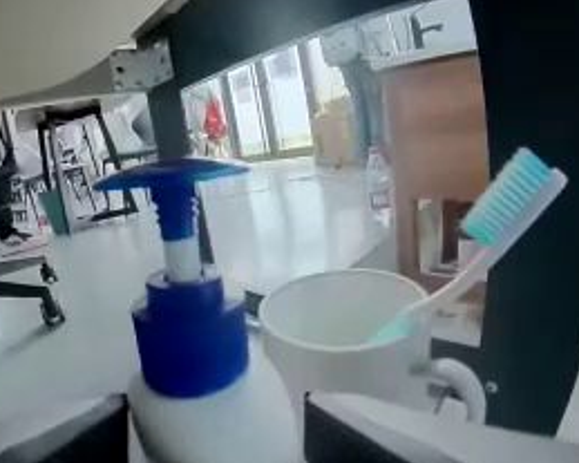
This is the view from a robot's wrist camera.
The distance from the camera to the spot at (x=45, y=385) is 39.9 cm.
From the camera, the spot at (x=481, y=347) is more distant than the spot at (x=488, y=57) by 4.1 cm.
Of the spot at (x=506, y=72) and the spot at (x=90, y=314), the camera is farther from the spot at (x=90, y=314).
The camera depth at the spot at (x=3, y=309) is 66.7 cm.
